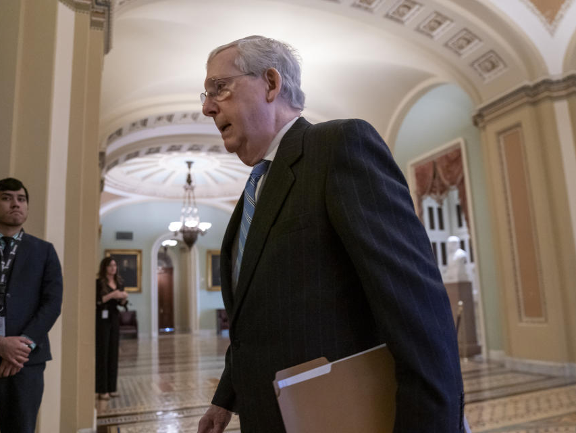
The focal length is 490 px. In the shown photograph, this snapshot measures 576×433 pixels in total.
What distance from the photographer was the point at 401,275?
804mm

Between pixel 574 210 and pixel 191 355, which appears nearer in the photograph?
pixel 574 210

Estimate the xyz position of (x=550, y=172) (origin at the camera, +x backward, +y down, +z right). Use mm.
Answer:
(-6145, -557, 3309)

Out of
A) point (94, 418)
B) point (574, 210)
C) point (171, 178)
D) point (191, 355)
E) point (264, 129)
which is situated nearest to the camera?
point (264, 129)

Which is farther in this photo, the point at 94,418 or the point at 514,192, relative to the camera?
the point at 514,192

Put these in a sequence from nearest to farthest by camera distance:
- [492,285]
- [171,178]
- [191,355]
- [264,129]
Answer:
[264,129] < [492,285] < [191,355] < [171,178]

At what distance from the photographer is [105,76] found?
7620 millimetres

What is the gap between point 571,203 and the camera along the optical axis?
235 inches

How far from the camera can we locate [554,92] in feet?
20.2

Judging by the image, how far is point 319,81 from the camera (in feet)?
27.6

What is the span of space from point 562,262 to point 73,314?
17.8ft

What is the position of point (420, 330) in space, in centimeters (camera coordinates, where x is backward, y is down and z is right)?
(-77, 18, 21)

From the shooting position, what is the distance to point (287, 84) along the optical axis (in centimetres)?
113

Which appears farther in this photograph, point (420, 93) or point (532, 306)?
point (420, 93)

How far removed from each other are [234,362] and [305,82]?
7.86 metres

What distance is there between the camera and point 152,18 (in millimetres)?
6350

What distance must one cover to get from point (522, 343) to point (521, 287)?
0.70 m

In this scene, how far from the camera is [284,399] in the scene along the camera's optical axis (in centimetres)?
72

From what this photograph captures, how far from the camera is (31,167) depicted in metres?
3.25

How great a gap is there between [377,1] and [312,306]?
6.00m

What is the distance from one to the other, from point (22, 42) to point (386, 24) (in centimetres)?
459

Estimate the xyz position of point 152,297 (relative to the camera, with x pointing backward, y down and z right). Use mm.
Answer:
(-17472, 2837, -4746)

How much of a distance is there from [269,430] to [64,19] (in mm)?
3623
